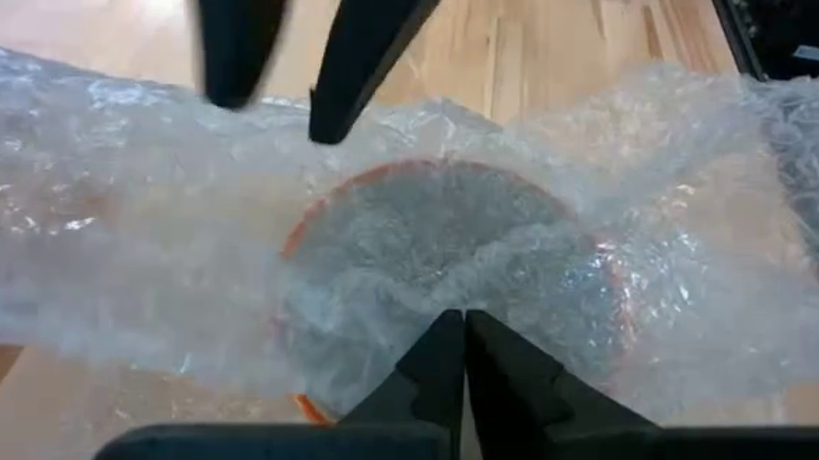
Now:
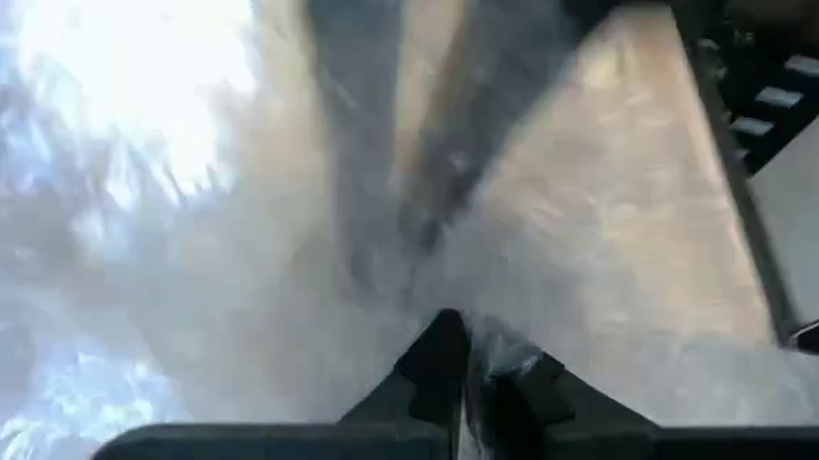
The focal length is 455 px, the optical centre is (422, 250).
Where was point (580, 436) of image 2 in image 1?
on the gripper
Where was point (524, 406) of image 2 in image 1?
on the gripper
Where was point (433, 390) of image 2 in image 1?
on the gripper
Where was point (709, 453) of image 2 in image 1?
on the gripper
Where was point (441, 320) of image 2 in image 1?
on the gripper
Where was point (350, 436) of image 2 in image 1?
on the gripper
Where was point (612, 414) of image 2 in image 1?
on the gripper
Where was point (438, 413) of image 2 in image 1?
on the gripper
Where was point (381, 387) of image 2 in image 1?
on the gripper
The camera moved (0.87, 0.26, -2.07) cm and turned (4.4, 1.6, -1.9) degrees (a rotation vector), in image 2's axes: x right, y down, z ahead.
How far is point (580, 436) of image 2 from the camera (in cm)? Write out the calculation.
In image 1: it moves with the camera, so can't triangulate
Estimated depth ≈ 5.0 cm
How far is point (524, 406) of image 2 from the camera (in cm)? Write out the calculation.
In image 1: it moves with the camera, so can't triangulate
Estimated depth ≈ 6.5 cm
